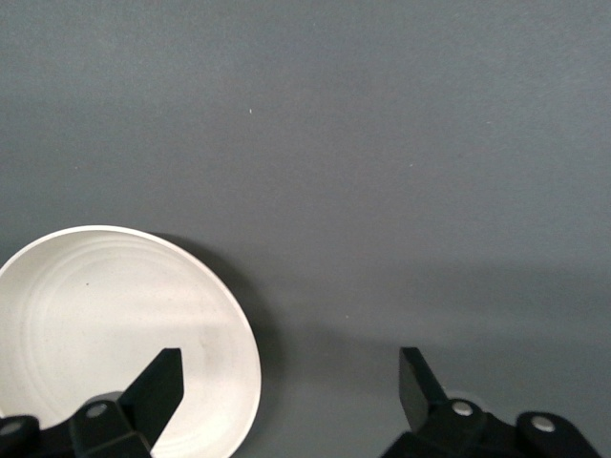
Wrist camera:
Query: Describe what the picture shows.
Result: A round white dish sits at the lower left on a plain grey surface, with two black gripper fingers reaching in from the bottom edge.
Query: ok so the point at (386, 39) and the plate located at (105, 325), which one is further away from the camera in this shot
Result: the plate located at (105, 325)
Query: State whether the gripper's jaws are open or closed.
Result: Open, spread wide apart.
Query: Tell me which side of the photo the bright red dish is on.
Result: The dish isn't red but white, and it's on the left side.
